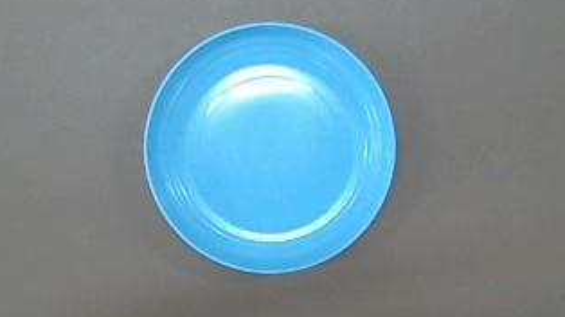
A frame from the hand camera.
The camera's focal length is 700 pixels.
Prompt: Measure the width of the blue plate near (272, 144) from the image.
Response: Somewhere near 19.5 cm.

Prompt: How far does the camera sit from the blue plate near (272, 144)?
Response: Estimated at 56.6 cm.

